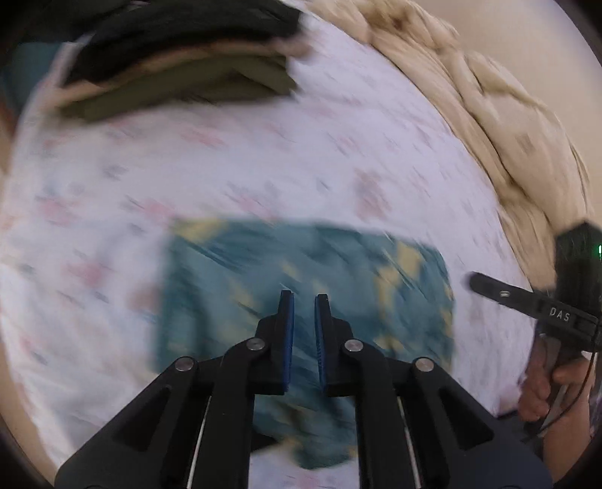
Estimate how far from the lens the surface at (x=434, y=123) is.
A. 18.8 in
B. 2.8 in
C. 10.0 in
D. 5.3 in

A

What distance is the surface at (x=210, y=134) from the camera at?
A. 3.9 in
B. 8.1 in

B

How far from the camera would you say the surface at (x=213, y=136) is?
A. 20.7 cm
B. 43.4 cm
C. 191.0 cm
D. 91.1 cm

A

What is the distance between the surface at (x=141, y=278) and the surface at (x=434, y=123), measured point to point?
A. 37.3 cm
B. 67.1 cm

B

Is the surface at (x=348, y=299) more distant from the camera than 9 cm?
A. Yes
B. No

A

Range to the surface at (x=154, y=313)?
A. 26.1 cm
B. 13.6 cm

B

